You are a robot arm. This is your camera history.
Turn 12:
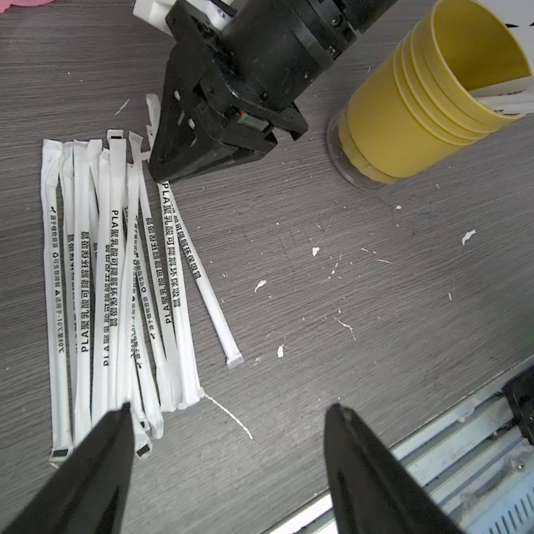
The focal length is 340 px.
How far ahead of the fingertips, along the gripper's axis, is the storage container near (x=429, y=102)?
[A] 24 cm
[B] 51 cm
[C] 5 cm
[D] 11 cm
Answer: [A]
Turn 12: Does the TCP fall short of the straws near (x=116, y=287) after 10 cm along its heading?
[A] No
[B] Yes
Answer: [B]
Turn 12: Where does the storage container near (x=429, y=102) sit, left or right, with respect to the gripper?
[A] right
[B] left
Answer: [A]
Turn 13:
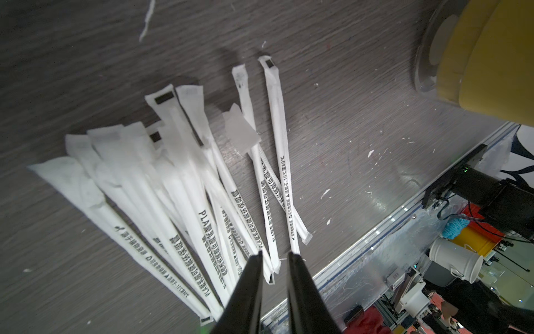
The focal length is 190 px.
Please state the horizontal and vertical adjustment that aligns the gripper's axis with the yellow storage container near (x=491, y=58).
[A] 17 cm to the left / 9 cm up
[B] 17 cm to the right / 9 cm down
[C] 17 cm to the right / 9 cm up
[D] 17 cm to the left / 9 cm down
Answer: [C]
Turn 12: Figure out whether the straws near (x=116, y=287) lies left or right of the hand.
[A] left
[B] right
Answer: [A]
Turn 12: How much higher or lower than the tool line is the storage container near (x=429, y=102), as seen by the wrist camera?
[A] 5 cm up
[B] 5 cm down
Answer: [A]
